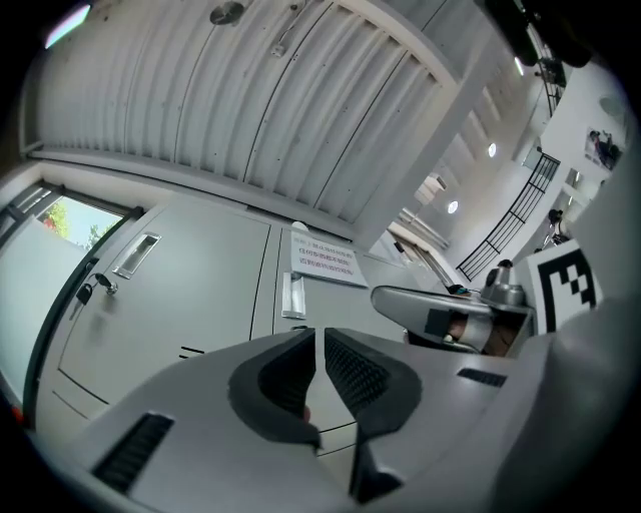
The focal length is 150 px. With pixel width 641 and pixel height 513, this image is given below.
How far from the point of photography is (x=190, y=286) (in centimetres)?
18.3

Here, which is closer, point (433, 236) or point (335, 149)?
point (335, 149)

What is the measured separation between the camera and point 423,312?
89 mm

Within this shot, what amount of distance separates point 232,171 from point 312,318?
144.5cm

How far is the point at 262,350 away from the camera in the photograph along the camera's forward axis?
0.217ft

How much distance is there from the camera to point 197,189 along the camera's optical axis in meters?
0.987

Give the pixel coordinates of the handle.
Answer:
[292,298]

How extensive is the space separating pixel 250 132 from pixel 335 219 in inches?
43.52

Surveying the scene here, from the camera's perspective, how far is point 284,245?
0.353 m

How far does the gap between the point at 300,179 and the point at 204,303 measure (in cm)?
134.4

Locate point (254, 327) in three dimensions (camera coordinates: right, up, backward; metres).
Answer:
(-0.093, -0.102, -0.193)

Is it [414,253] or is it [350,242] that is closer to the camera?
[350,242]

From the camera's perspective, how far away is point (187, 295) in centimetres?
17.2

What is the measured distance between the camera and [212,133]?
87.9 centimetres

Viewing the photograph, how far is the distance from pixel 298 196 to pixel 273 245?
1.205m

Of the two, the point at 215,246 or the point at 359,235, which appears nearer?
the point at 215,246

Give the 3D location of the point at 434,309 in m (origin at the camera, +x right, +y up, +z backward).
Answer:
(0.075, -0.036, -0.084)

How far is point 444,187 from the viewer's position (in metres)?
3.516
